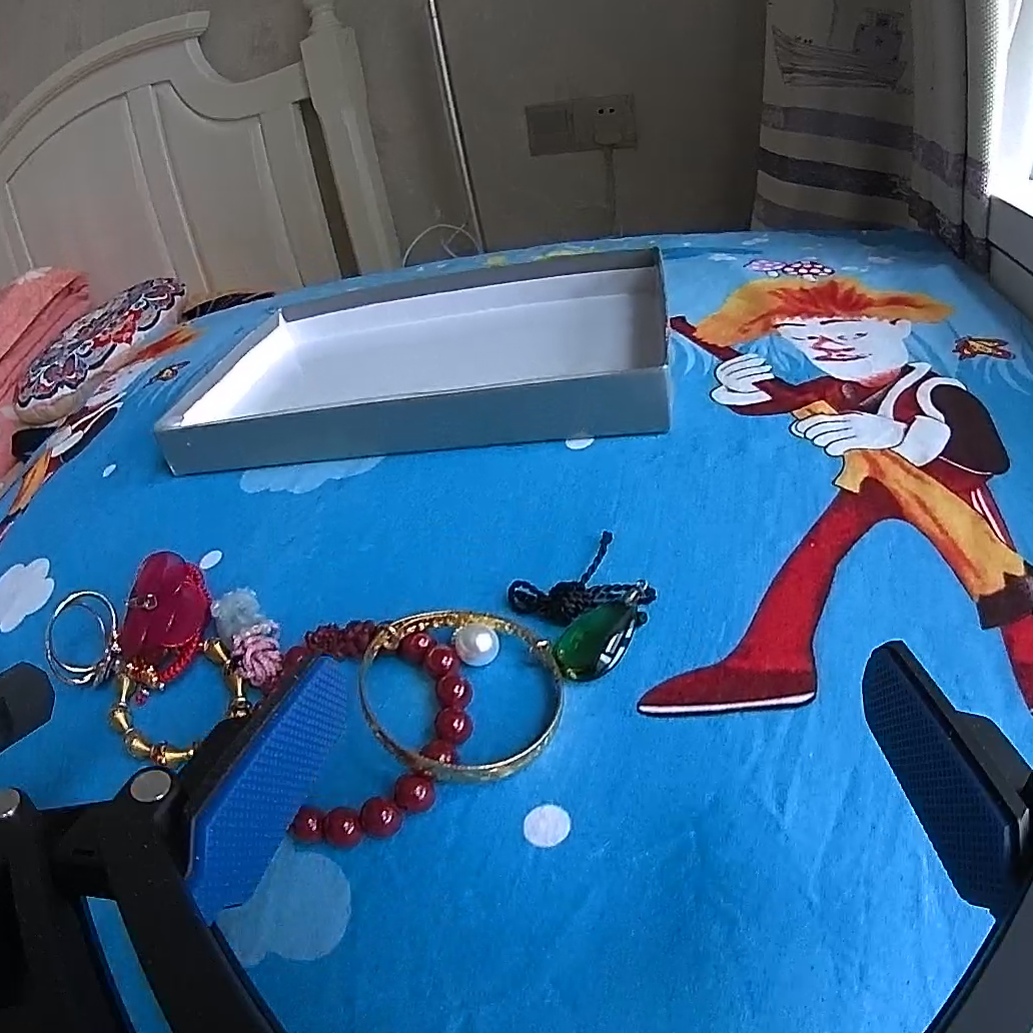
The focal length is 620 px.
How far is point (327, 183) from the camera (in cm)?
92.3
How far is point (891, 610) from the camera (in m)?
0.184
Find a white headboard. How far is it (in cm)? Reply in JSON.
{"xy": [138, 166], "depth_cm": 85.8}
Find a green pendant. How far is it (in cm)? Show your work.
Location: (589, 650)
Edges: (563, 673), (631, 605)
Size in pixels = √((631 - 563)² + (673 - 605)²) = 96 px
Real size ≈ 3.1 cm
Distance from the camera = focal length · real size / size in pixels = 620 · 3.1 / 96 = 20.0 cm
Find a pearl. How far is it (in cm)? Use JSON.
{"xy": [477, 641], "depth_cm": 18.5}
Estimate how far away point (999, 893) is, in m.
0.054
